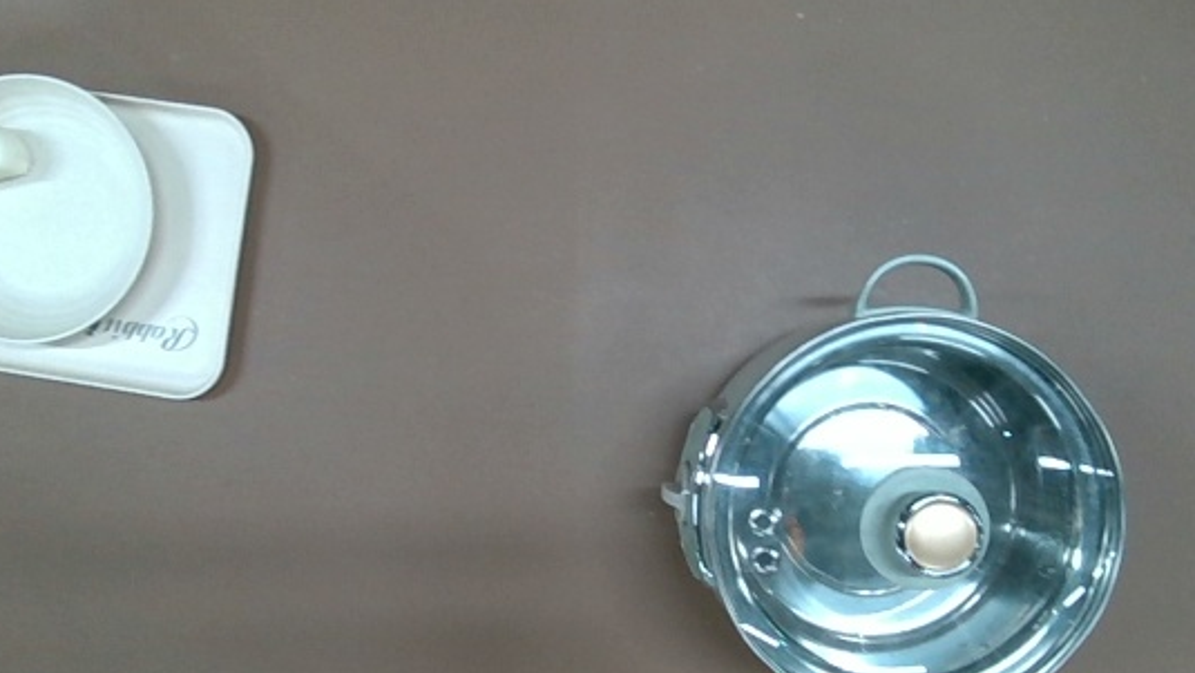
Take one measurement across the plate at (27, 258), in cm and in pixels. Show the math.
True size ≈ 20.0 cm
Edge pixels: (26, 77), (26, 340)
Size in pixels = 340 - 77 = 263 px
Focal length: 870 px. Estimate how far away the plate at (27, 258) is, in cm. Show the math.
Depth = focal length · true size / size in pixels = 870 · 20.0 / 263 = 66.2 cm
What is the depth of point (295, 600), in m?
0.664
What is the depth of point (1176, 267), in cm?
61.4
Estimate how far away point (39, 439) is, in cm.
67.2
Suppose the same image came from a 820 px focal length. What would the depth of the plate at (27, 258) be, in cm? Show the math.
Depth = focal length · true size / size in pixels = 820 · 20.0 / 263 = 62.4 cm
